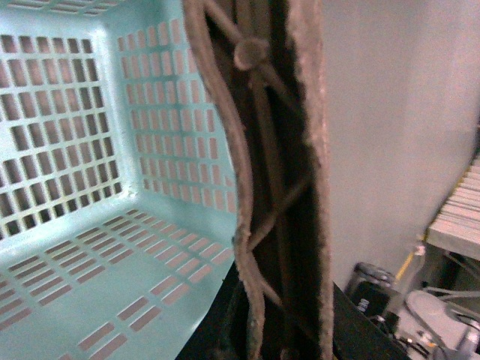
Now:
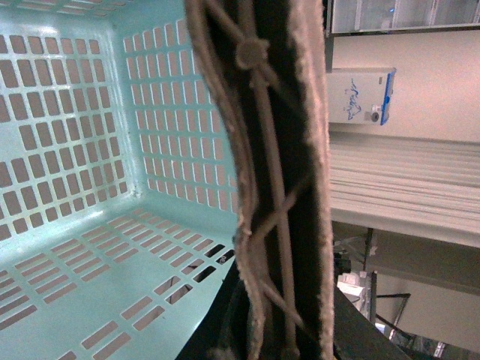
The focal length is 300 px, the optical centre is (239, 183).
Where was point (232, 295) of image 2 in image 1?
on the gripper
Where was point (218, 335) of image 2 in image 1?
on the gripper
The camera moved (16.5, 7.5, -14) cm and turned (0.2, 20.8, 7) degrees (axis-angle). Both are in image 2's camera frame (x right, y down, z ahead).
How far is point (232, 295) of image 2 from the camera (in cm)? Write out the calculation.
Same point in image 1: it moves with the camera, so can't triangulate
Depth ~ 7.9 cm
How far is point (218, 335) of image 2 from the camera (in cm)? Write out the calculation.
Same point in image 1: it moves with the camera, so can't triangulate
Depth ~ 7.1 cm
